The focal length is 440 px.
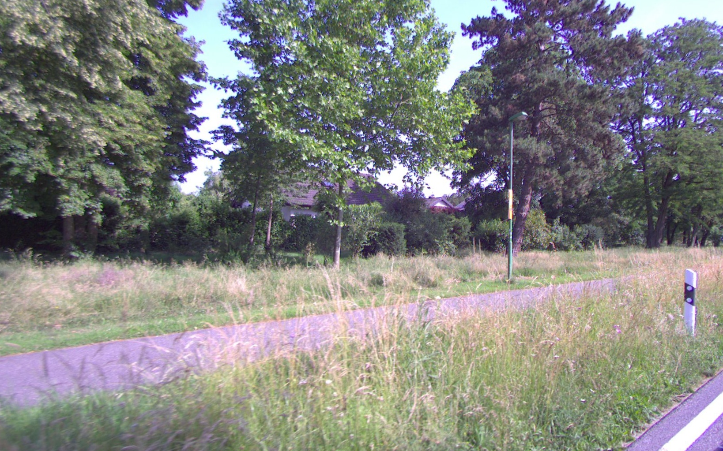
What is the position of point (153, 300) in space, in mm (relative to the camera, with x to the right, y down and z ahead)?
(-3744, 1300, 8078)

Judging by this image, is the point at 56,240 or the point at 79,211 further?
the point at 79,211

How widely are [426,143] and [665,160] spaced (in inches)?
1104

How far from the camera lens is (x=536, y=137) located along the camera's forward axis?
1856cm

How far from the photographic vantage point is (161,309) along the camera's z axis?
7977 mm

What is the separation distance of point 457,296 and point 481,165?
2303 centimetres

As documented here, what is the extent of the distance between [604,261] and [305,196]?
16.7m

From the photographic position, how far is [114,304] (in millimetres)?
7830

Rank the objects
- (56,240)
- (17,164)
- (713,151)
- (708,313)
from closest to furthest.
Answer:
(708,313) → (17,164) → (56,240) → (713,151)

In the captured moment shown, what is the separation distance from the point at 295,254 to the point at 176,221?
6715 mm

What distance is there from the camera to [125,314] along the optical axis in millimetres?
7659

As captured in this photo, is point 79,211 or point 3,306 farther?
point 79,211

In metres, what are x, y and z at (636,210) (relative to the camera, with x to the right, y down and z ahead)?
(26.11, -1.37, 40.49)

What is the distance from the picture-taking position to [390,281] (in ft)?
38.7

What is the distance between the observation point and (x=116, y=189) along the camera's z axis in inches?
576

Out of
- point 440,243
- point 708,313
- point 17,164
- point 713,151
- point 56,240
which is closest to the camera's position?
point 708,313

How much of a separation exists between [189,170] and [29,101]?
8.50 metres

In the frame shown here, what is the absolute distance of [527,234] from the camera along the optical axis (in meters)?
27.2

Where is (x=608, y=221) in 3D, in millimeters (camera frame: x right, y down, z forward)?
(21029, -318, 36439)

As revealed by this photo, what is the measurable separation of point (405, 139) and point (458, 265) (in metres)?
4.90

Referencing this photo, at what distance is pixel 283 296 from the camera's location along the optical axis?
930 cm

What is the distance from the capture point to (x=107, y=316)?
7.45 meters

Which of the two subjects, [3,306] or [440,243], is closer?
[3,306]
